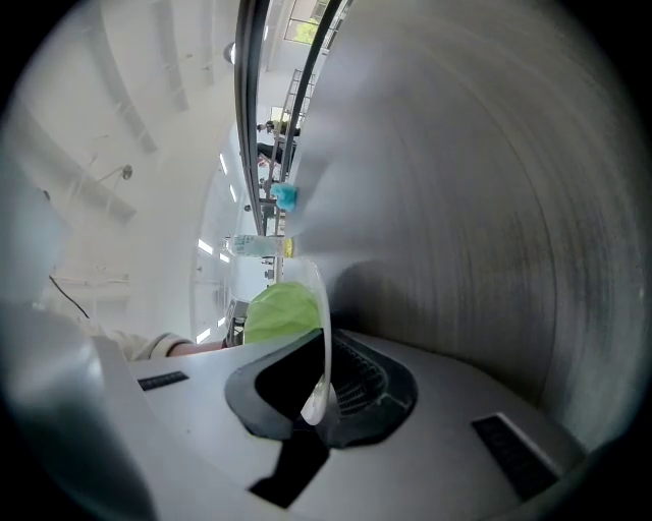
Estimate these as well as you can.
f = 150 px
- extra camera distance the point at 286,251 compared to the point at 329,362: 31.3 cm.
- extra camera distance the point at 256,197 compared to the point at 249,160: 34.2 cm.
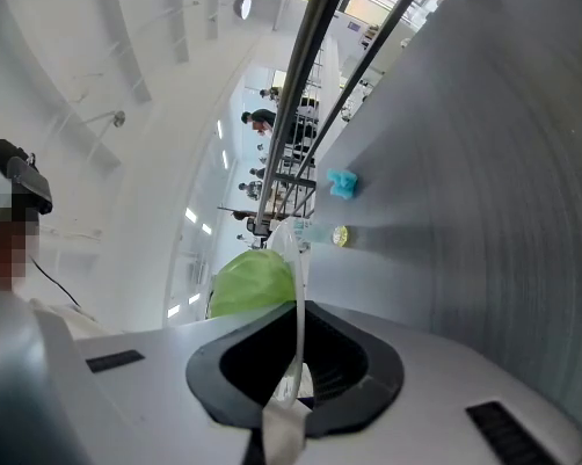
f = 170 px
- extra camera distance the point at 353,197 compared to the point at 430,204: 22.4 cm.
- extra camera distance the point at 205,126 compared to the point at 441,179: 242.8 cm.
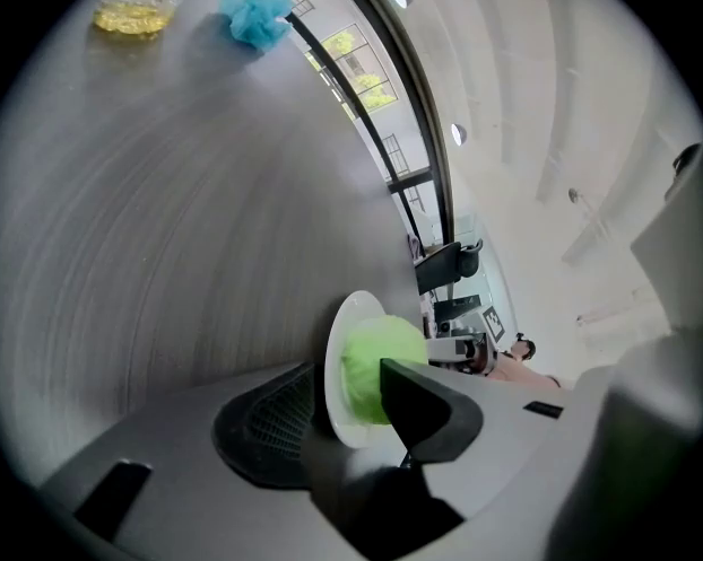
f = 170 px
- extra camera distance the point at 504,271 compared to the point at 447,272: 195.8 cm.
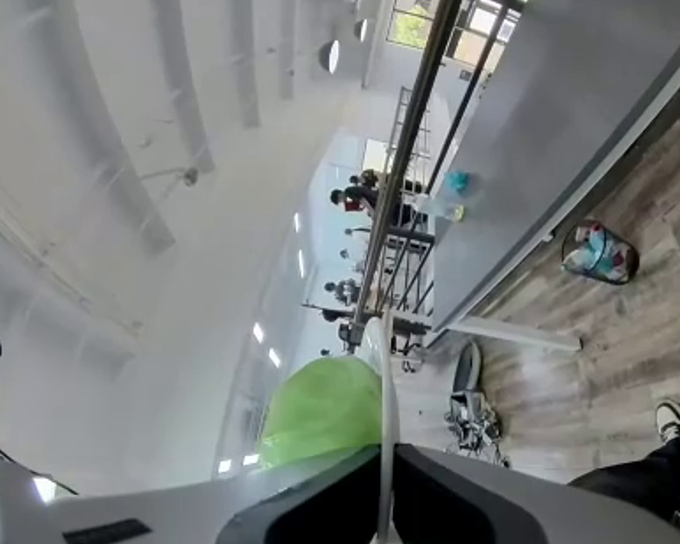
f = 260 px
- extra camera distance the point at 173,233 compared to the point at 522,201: 246.4 cm.
